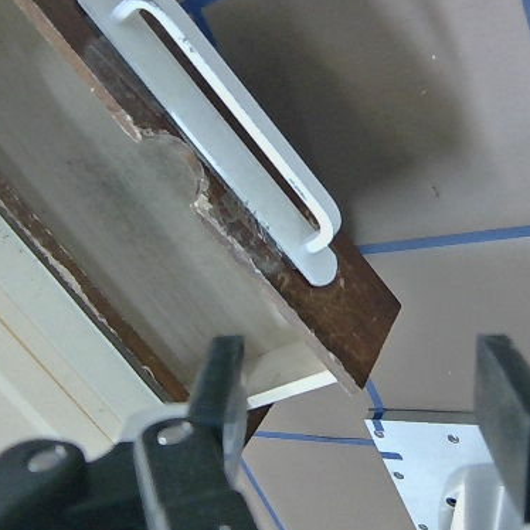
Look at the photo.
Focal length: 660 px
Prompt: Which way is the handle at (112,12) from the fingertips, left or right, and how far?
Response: Left: 11.6 centimetres.

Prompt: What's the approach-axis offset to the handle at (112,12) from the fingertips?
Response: 19.1 centimetres.

